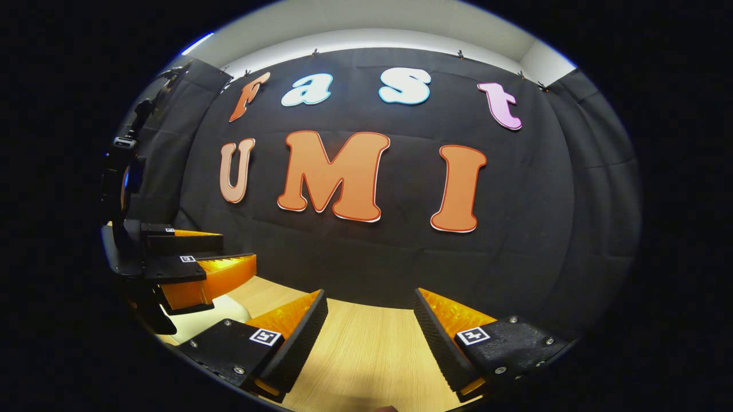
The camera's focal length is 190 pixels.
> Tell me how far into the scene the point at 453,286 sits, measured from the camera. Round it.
56 centimeters
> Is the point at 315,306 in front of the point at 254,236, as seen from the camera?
Yep
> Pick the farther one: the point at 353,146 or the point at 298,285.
The point at 298,285
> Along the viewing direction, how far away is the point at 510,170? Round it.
48 centimeters
